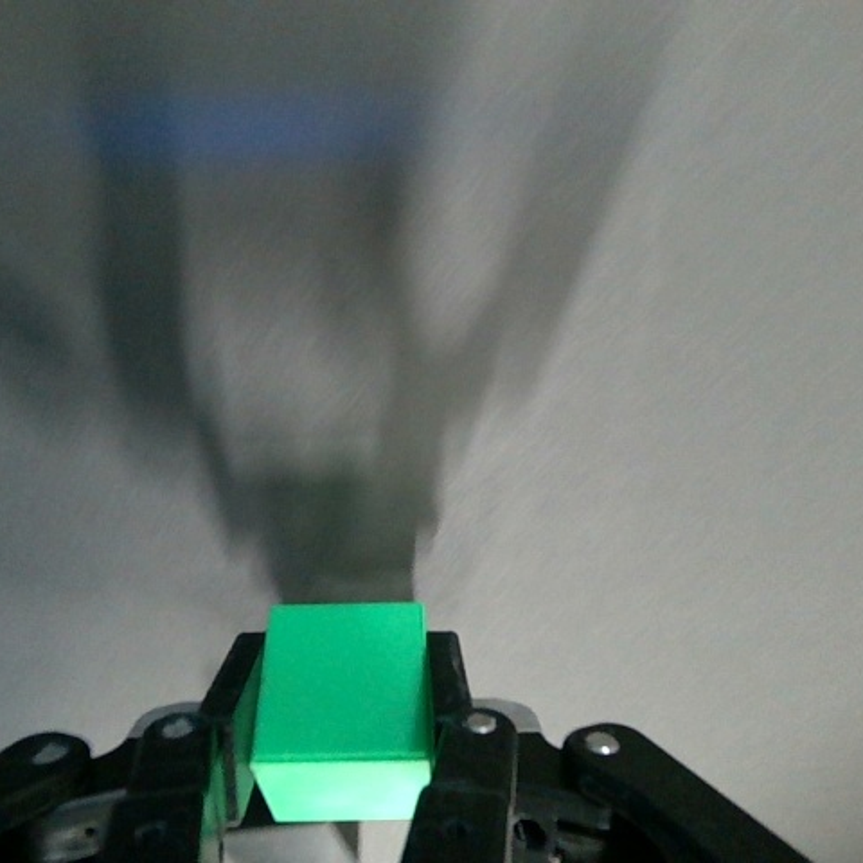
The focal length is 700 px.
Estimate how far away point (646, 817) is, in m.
0.09
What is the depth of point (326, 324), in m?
0.13
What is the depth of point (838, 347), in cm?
13.7
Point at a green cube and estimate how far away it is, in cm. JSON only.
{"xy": [340, 705], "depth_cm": 13.6}
